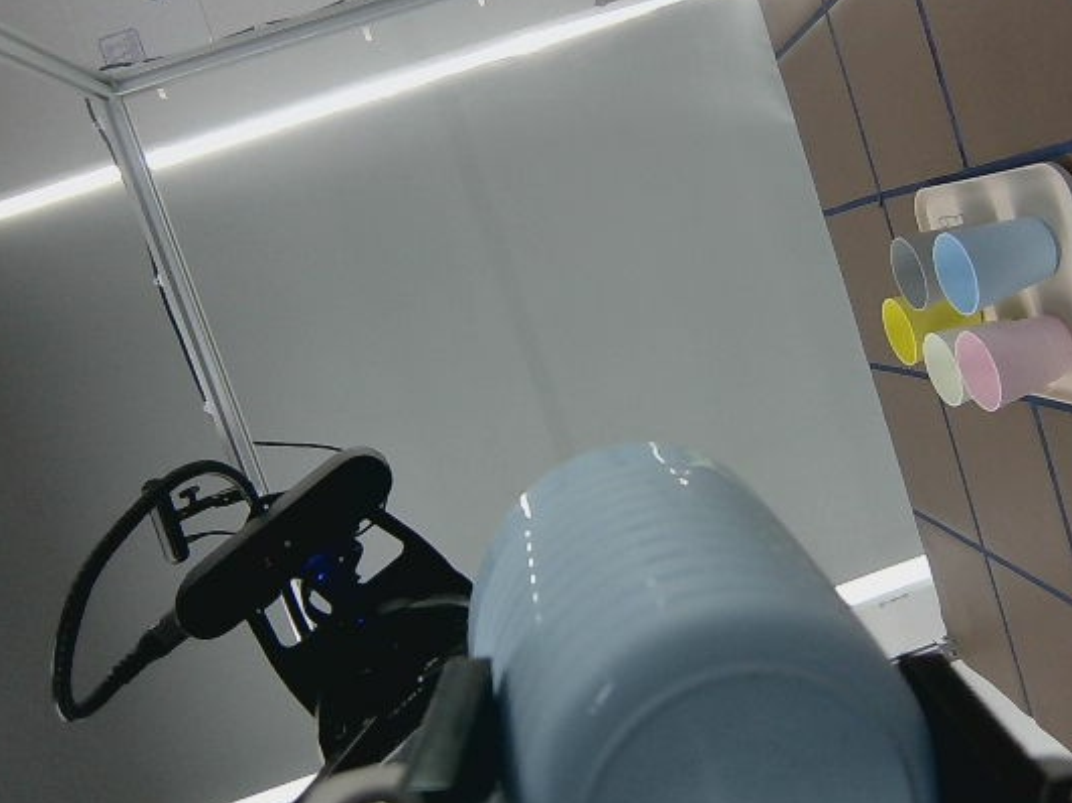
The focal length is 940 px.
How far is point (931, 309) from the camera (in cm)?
93.8
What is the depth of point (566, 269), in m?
2.515
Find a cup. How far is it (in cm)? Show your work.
Location: (990, 261)
Edge pixels: (982, 226), (1011, 293)
Size in the image = √((1011 - 982)² + (293 - 226)²) = 73 px
Actual size ≈ 6.3 cm
Distance from the camera = focal length × actual size / size in the image = 940 × 6.3 / 73 = 81.1 cm
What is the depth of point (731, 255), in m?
2.529
